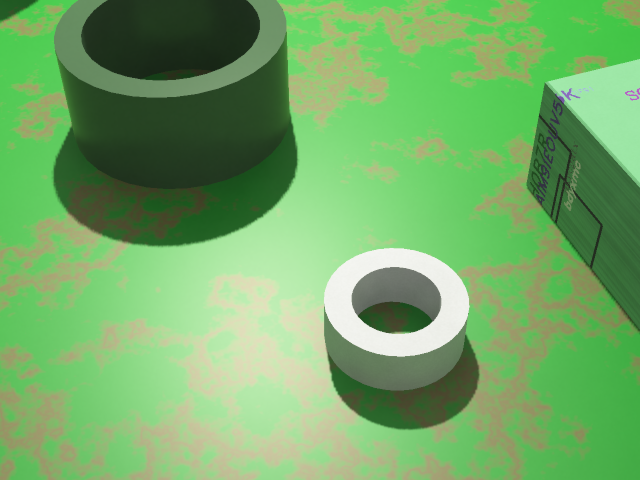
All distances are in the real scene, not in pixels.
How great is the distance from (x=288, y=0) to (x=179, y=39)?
81 millimetres

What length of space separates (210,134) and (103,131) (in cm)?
4.5

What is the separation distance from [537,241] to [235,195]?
0.414ft

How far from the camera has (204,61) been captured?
0.489 metres

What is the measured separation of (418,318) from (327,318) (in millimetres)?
41

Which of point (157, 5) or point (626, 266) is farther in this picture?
point (157, 5)

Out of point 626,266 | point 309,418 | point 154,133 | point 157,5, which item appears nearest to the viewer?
point 309,418

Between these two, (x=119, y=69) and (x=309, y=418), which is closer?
(x=309, y=418)

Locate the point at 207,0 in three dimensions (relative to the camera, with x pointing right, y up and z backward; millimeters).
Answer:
(-52, 110, -464)

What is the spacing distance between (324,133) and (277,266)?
85 millimetres

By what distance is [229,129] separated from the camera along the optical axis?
41.8 centimetres

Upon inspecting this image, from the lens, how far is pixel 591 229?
0.387 m

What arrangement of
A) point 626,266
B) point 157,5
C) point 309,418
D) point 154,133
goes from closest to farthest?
point 309,418 → point 626,266 → point 154,133 → point 157,5

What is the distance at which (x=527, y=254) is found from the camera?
40.2cm

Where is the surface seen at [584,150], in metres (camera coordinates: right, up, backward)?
(0.098, 0.033, -0.377)

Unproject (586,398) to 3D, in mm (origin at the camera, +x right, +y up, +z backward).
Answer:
(93, -55, -352)

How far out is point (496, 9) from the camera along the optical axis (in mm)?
529

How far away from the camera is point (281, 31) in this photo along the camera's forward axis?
43.0cm

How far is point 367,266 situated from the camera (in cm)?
37.1

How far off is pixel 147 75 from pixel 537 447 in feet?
0.862

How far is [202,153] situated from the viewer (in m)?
0.420

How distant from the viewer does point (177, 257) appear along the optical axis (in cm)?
40.2

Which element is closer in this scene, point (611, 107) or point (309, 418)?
point (309, 418)
